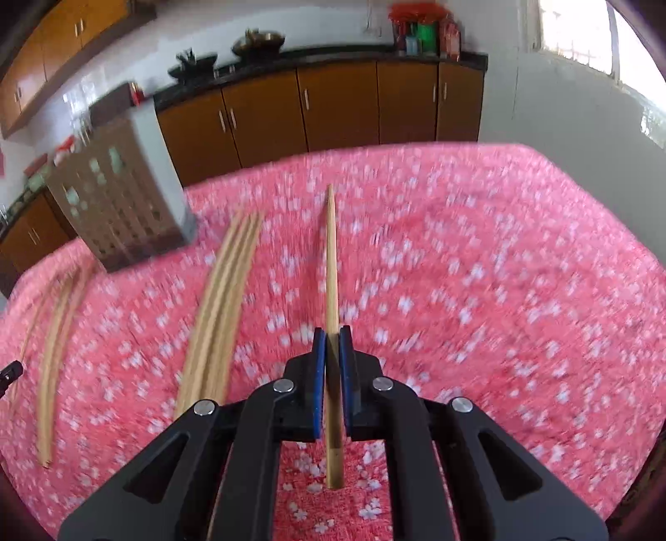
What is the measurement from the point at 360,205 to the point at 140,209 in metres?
0.215

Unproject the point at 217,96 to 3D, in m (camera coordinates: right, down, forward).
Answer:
(-0.577, -0.872, 0.974)

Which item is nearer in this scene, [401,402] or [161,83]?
[401,402]

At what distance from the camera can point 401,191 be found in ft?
0.853

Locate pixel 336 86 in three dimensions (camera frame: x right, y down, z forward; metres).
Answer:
(0.021, -0.953, 1.085)

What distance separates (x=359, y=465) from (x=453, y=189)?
275 millimetres

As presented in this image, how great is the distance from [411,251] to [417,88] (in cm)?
145.6

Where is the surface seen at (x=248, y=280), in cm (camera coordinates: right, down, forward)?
(-6.4, 0.8, 19.0)

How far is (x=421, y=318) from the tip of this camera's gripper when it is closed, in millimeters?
59

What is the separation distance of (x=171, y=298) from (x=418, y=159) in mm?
337

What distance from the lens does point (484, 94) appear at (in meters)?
1.169

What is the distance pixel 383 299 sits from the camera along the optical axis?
166mm

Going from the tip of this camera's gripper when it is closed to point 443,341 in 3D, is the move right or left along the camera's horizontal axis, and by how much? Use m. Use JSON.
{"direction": "right", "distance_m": 0.065}

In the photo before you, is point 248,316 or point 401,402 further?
point 248,316

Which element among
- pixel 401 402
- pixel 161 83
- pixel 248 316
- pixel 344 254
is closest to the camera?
pixel 401 402

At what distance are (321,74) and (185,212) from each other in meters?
1.227

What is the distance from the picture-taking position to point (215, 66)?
3.458ft

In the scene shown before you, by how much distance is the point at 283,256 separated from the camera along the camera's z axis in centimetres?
20.4

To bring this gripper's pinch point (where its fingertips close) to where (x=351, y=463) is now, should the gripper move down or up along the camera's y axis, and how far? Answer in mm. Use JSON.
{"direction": "down", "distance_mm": 58}

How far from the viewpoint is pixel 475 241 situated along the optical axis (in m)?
0.198

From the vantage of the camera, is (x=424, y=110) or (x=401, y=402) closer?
(x=401, y=402)

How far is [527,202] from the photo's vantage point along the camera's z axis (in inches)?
9.43

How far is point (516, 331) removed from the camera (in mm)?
136

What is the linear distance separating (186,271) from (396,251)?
0.596 ft

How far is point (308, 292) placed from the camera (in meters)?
0.177

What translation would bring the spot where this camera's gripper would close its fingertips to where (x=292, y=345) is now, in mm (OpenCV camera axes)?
(-26, 9, 20)

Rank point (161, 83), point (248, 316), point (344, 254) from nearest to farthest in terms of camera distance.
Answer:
point (248, 316) < point (344, 254) < point (161, 83)
